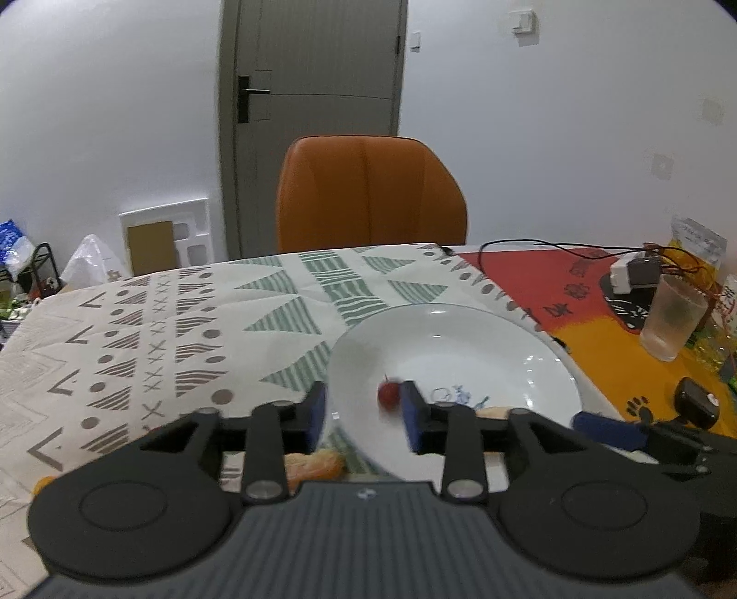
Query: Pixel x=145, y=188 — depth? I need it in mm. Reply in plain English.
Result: The distance from the camera to pixel x=145, y=188 is 1321 mm.
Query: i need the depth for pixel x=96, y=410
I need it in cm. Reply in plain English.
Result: Looking through the camera, pixel x=96, y=410 is about 22 cm away.
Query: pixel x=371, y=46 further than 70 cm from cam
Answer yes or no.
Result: Yes.
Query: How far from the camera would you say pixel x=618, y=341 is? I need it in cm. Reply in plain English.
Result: From where the picture was taken, pixel x=618, y=341 is about 38 cm away.
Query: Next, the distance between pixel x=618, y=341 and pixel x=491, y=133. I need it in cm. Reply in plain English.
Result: The distance from pixel x=618, y=341 to pixel x=491, y=133 is 96 cm.
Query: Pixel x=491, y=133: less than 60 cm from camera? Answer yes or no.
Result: No.
